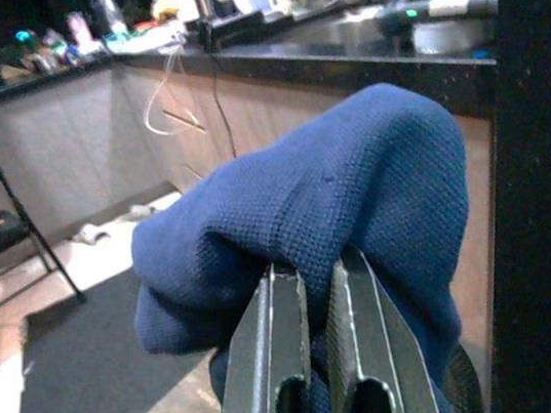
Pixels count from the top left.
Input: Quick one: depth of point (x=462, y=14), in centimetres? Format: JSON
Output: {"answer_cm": 41.5}
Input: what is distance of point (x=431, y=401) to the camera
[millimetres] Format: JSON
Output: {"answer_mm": 65}
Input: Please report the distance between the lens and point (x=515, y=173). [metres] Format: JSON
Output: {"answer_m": 0.395}
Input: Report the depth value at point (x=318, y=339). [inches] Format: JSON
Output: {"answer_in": 3.6}
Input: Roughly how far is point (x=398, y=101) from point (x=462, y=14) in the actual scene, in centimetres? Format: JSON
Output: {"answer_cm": 38.3}
